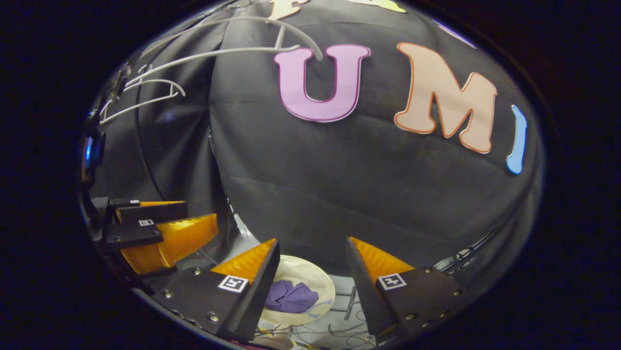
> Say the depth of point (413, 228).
Approx. 448 mm.
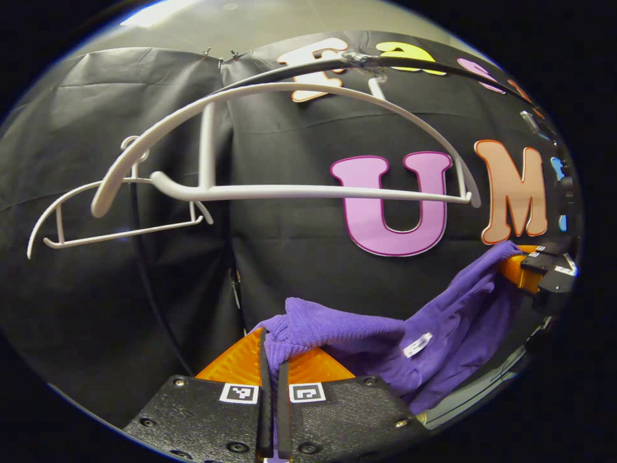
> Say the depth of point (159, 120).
Approx. 359 mm.
